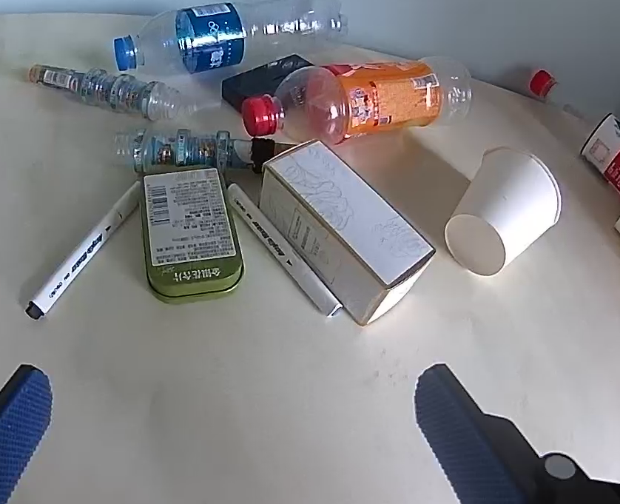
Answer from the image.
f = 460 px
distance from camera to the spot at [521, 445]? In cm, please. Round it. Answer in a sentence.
The distance from the camera to the spot at [521, 445] is 8 cm.
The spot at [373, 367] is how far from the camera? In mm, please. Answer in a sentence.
Along the camera's viewing axis, the spot at [373, 367] is 270 mm out.
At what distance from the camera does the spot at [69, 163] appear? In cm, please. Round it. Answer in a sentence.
The estimated depth of the spot at [69, 163] from the camera is 31 cm.
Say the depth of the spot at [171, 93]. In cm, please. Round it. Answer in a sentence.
Relative to the camera, the spot at [171, 93] sits at a depth of 34 cm.
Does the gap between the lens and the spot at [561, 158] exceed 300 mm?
Yes
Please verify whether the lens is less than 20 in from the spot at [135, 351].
Yes
